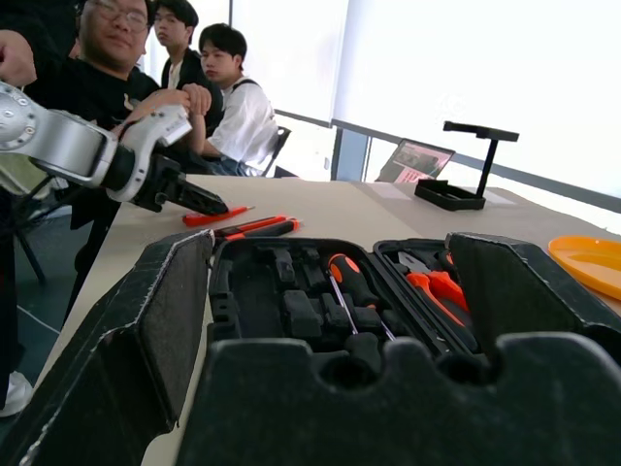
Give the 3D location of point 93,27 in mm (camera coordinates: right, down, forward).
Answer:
(-502, -468, 887)

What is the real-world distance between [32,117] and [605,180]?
3.233 feet

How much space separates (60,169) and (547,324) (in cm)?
39.3

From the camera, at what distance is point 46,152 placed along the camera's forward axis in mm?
335

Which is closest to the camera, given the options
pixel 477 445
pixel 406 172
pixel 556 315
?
pixel 477 445

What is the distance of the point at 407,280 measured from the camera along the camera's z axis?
32.8 centimetres

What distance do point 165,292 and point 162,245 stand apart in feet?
0.05

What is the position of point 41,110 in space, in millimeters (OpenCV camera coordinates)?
(-232, -103, 329)

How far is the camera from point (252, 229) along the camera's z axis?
43.7 centimetres

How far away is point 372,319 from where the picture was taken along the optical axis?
0.905 feet

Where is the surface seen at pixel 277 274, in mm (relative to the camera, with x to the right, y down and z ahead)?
(-28, 40, 339)

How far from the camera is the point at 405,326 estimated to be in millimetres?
278

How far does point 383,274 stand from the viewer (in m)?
0.34

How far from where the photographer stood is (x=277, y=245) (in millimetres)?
379

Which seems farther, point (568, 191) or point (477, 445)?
point (568, 191)

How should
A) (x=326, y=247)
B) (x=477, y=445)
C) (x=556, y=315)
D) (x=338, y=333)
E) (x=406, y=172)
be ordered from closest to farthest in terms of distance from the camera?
(x=477, y=445), (x=556, y=315), (x=338, y=333), (x=326, y=247), (x=406, y=172)

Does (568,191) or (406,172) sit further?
(406,172)

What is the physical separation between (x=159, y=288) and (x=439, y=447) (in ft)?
0.16

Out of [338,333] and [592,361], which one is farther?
[338,333]

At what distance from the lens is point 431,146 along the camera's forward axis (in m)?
1.11

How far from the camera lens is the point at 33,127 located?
0.33 meters

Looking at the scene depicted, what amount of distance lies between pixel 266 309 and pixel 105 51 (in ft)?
2.96

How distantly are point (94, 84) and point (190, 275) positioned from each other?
3.435 feet
